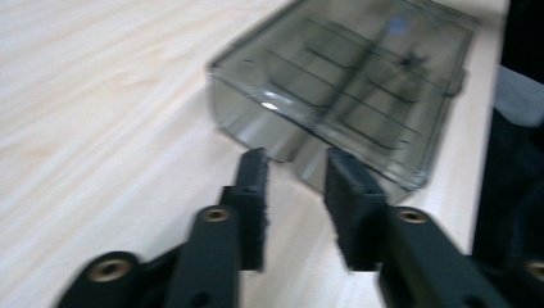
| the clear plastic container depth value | 241 mm |
